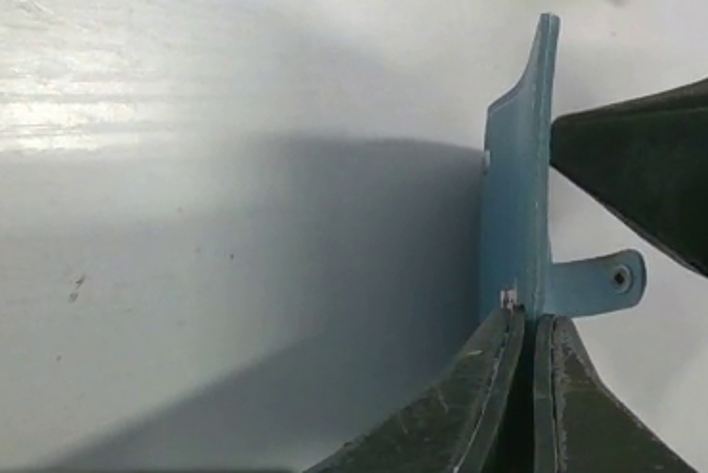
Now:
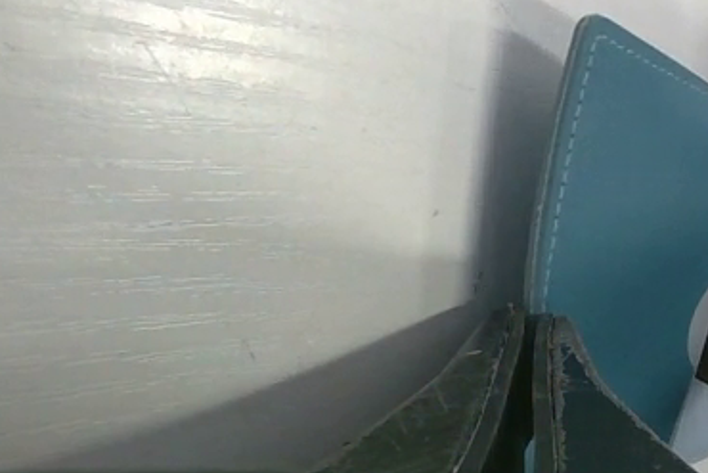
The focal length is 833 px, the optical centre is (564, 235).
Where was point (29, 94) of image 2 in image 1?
out of view
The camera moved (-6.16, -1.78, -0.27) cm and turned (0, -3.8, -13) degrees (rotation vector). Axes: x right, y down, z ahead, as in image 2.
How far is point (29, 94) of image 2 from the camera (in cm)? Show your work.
Match in image 1: out of view, so can't triangulate
Estimated depth ≈ 8.2 cm
